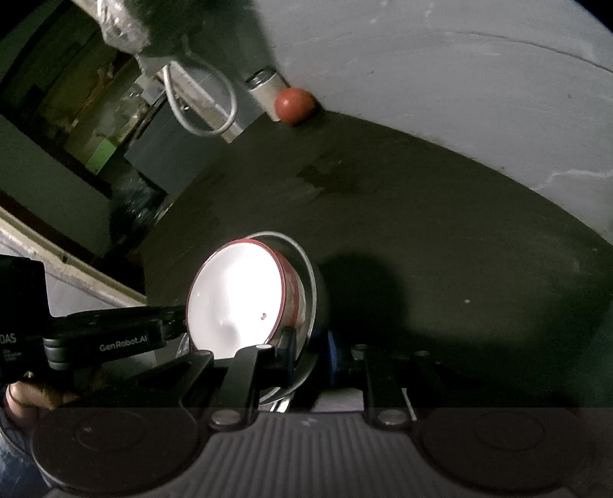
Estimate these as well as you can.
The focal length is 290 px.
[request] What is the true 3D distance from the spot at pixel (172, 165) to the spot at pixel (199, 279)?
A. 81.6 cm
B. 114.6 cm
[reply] B
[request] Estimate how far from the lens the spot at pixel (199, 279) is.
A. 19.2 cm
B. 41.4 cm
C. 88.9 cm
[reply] A
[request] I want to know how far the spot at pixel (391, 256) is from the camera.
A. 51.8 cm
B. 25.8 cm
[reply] B
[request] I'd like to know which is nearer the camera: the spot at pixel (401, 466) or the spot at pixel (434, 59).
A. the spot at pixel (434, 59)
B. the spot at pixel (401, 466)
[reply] B
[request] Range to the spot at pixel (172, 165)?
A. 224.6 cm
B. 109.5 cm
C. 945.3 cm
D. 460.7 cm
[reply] B
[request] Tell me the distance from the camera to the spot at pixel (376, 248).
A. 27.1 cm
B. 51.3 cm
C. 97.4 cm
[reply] A
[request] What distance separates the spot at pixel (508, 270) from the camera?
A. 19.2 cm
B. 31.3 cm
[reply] A
